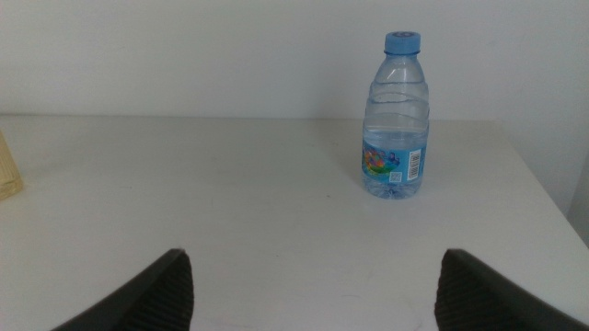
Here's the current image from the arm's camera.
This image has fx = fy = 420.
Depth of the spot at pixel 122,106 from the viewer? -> 68.6cm
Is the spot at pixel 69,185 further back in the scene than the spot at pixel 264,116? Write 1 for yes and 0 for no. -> 0
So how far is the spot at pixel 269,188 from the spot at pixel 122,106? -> 35.1cm
